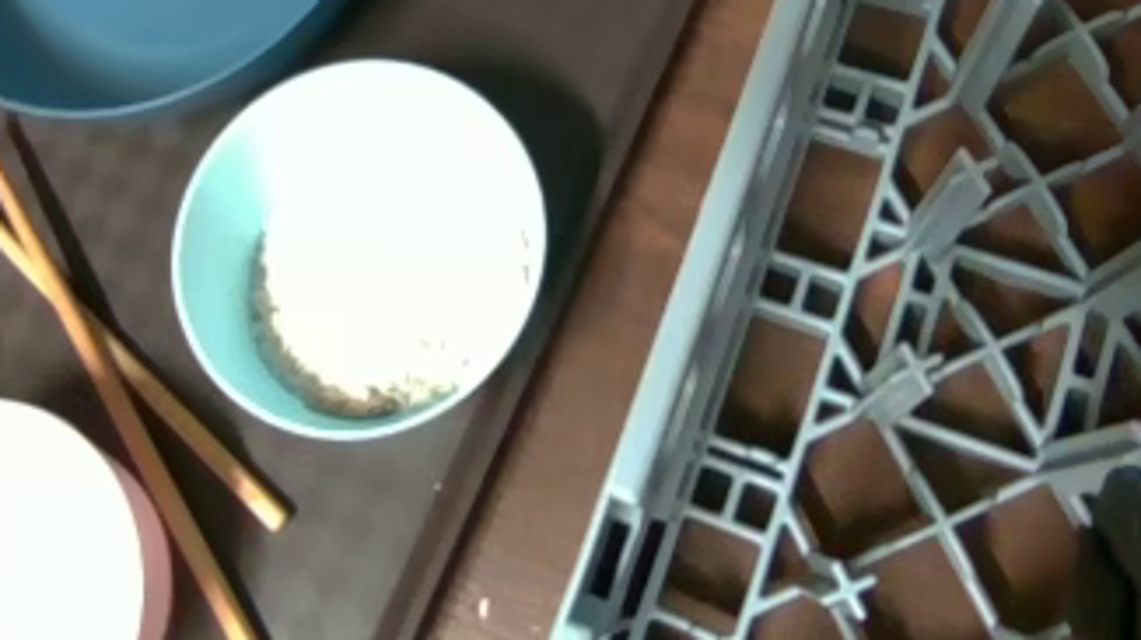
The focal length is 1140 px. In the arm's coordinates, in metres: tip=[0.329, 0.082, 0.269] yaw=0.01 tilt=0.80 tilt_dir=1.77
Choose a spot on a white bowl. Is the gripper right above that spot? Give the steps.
White bowl: pixel (372, 169)
Spot straight below the gripper: (668, 582)
Offset right in the picture ≈ -0.096 m
Offset up in the picture ≈ 0.133 m
Picture right, in the arm's axes = (cos(yaw), sin(yaw)) = (cos(0.01), sin(0.01)) = (1.000, 0.010)
Picture up, in the arm's axes = (-sin(yaw), cos(yaw)) = (-0.010, 1.000)
Move = offset right × picture right + offset up × picture up = -0.096 × (1.000, 0.010) + 0.133 × (-0.010, 1.000) = (-0.097, 0.132) m
Target = tip + move = (0.329, 0.082) + (-0.097, 0.132) = (0.232, 0.214) m
Distance to move = √((-0.097)² + 0.132²) = 0.164 m
Lined up (within 0.02 m)? 0.164 ≥ 0.02, so no
